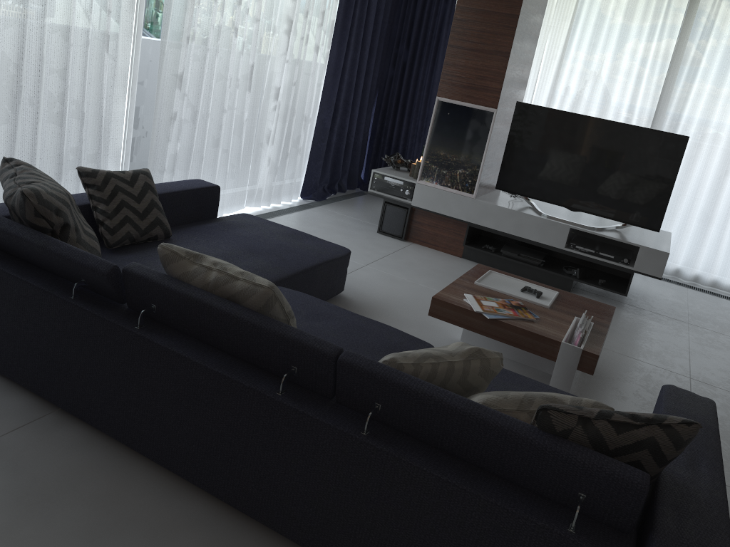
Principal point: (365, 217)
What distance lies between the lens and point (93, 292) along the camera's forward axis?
220cm

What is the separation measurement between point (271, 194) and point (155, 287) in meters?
3.43

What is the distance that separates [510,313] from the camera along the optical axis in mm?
3021

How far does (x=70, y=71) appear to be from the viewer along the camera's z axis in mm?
3462

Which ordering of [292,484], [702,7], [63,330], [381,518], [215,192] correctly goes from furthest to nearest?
[702,7], [215,192], [63,330], [292,484], [381,518]

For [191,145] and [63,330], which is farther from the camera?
[191,145]

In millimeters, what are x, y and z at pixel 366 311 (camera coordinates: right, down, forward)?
(6, 544, 3631)

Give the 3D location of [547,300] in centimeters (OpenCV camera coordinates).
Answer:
(97, 44, 334)

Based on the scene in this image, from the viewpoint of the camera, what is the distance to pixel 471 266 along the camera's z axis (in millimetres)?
4885

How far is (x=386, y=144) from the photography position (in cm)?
671

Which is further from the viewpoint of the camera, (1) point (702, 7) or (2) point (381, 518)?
(1) point (702, 7)

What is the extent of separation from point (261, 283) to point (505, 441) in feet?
2.72

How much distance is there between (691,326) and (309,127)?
3.50 metres

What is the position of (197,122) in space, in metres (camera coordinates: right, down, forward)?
(-1.14, -0.65, 4.31)

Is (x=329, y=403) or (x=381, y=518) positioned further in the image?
(x=329, y=403)

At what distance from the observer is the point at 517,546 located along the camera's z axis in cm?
150

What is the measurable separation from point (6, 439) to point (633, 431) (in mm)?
1902

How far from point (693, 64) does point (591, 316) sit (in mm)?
3253

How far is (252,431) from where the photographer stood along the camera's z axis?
1821 millimetres

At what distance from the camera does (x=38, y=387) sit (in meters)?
2.24

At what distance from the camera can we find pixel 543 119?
188 inches

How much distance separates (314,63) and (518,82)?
1.72 m

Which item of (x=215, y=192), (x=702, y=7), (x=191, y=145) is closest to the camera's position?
(x=215, y=192)
